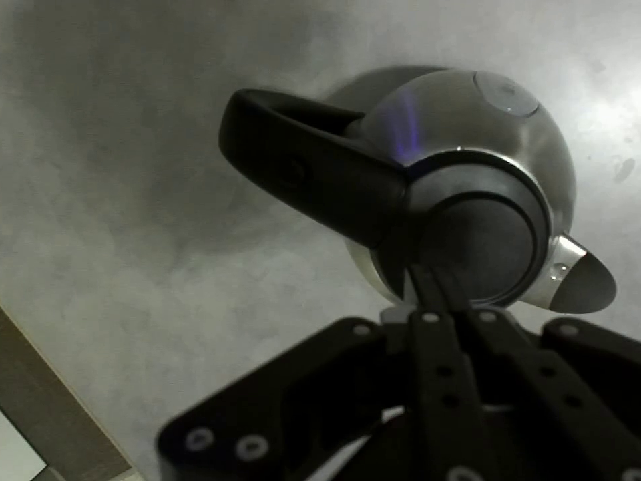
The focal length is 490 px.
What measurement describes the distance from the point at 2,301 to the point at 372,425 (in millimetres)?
648

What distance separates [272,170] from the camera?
24.0cm

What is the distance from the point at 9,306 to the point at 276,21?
482mm

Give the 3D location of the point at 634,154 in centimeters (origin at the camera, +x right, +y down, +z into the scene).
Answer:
(25.9, -7.1, 39.1)

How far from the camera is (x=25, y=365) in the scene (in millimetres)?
1980

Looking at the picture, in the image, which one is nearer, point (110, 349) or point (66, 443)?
point (110, 349)

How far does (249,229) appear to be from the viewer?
0.501 metres

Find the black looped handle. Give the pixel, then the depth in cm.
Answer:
(310, 167), 23.0 cm

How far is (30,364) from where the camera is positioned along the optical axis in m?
1.974

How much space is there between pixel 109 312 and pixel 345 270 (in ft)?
0.960

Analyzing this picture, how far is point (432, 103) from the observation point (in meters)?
0.257

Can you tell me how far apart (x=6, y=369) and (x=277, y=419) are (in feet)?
7.652

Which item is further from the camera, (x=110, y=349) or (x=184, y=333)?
(x=110, y=349)

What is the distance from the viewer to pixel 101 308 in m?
0.587

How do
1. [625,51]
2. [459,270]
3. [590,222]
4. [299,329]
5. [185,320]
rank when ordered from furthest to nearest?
1. [185,320]
2. [299,329]
3. [590,222]
4. [625,51]
5. [459,270]

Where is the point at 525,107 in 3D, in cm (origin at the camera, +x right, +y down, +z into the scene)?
(10.9, -7.1, 25.4)

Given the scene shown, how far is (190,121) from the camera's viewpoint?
1.579 ft

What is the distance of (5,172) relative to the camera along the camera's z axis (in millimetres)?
563
